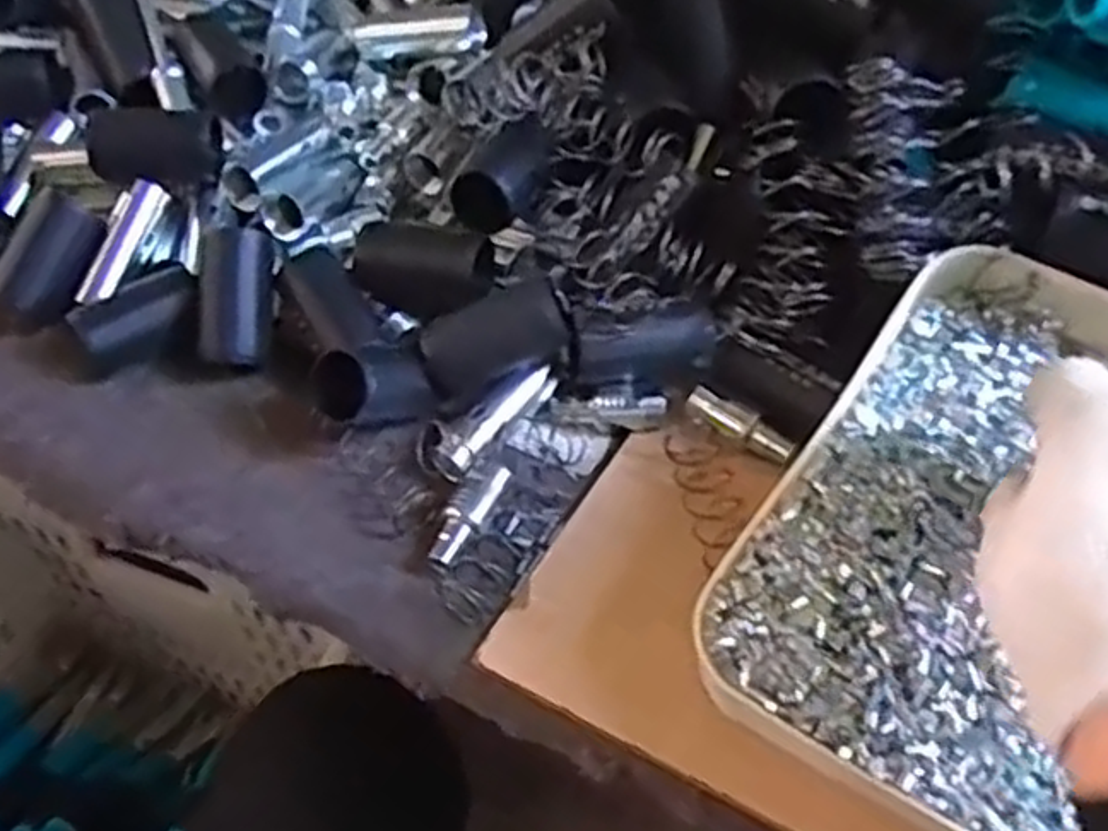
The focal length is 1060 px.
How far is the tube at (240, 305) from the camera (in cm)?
49.9
